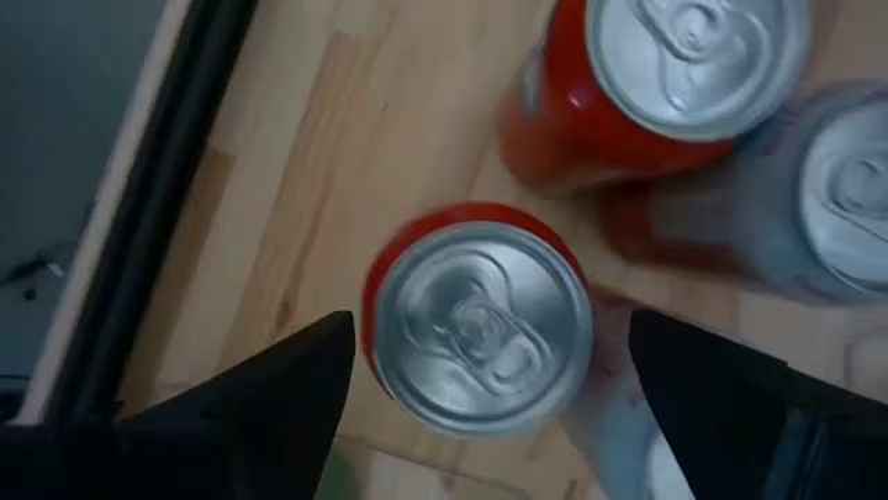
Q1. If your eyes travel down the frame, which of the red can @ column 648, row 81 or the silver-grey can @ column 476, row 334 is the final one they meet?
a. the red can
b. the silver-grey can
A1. b

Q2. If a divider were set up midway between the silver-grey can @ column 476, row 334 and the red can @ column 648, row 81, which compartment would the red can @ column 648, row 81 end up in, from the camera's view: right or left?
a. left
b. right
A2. b

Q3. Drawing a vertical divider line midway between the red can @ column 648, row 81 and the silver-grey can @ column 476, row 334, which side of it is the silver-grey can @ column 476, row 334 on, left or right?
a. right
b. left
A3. b

